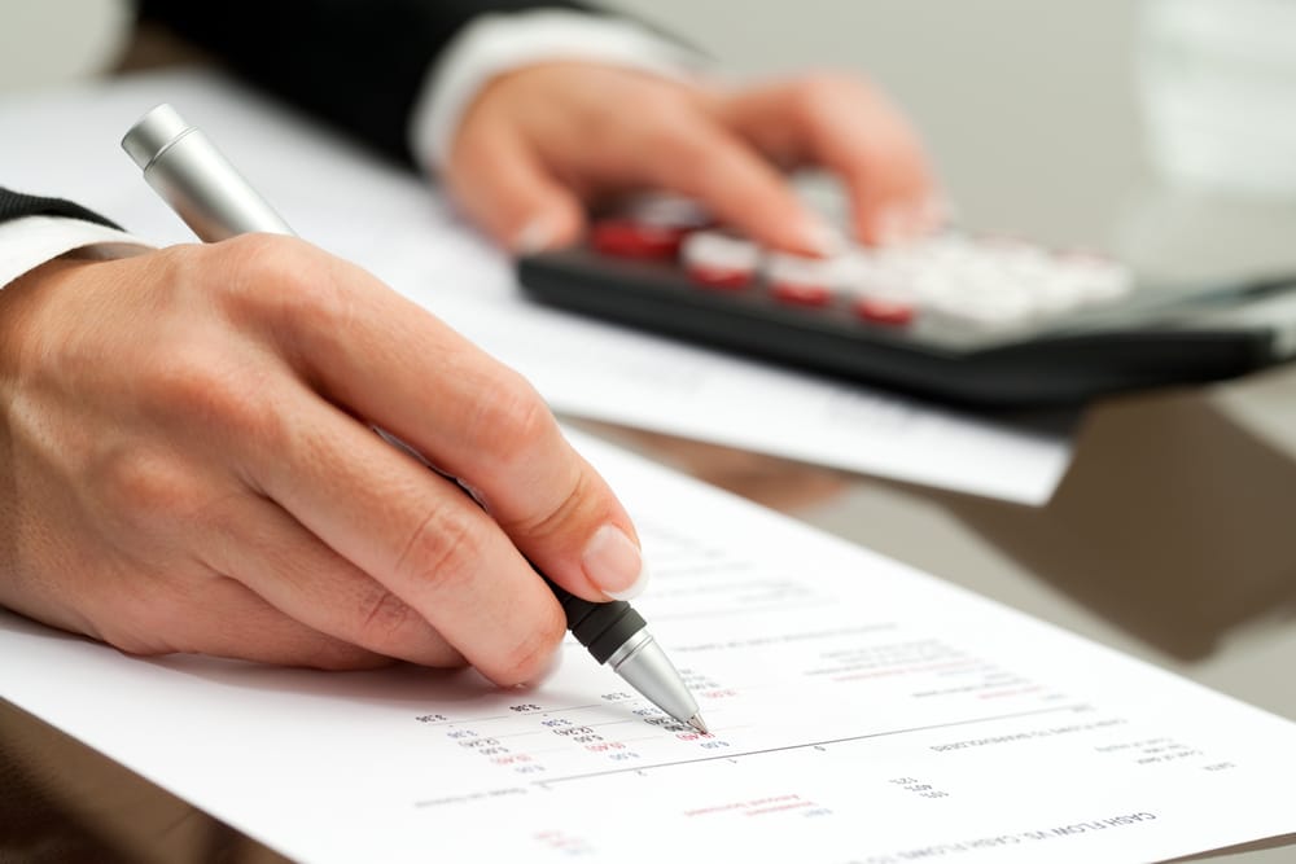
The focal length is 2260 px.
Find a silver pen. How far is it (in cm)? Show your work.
Position in the image: (246, 214)
Endpoints: (143, 121), (703, 732)
Size in pixels = √((703 − 143)² + (732 − 121)²) = 829 px
Physical size ≈ 13.0 cm
Depth = focal length × physical size ÷ size in pixels = 2260 × 13.0 ÷ 829 = 35.4 cm
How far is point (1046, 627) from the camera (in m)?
0.397
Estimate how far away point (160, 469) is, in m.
0.345
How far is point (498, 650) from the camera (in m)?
0.346
